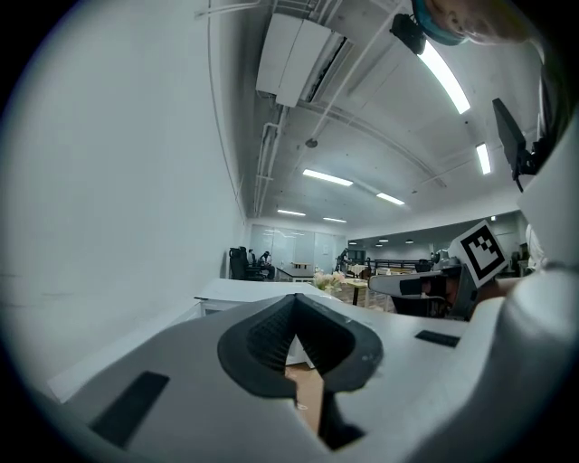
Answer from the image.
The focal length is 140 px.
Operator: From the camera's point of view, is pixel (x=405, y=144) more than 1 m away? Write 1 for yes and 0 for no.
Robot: 1
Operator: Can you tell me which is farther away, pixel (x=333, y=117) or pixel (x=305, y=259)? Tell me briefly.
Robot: Pixel (x=305, y=259), it's more distant.
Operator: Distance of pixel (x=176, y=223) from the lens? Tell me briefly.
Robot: It's 0.66 m away.
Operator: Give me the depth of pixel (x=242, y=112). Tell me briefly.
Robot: Estimated at 1.46 m.
